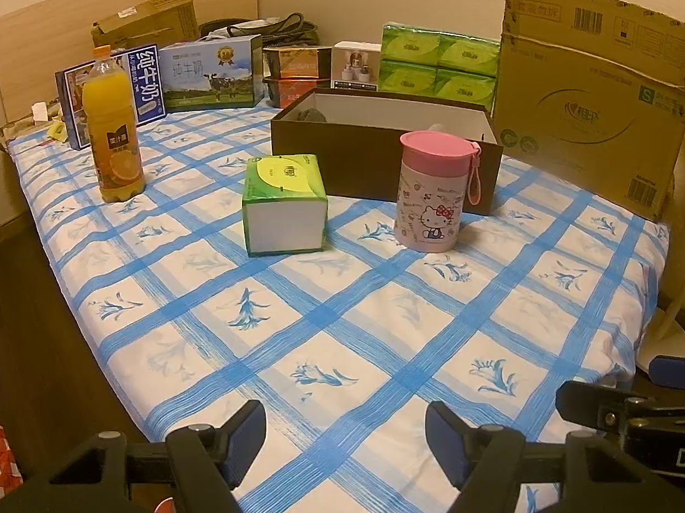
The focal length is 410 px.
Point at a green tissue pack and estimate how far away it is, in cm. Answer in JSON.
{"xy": [284, 205], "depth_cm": 46.1}
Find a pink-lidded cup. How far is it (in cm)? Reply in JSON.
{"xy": [435, 191], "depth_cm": 46.6}
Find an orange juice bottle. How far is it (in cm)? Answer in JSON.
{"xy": [112, 125], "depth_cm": 54.3}
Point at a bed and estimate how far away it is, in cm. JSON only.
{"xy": [412, 324], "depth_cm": 42.3}
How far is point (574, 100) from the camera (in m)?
0.625
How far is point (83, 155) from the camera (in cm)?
80.7
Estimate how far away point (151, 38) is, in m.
1.217
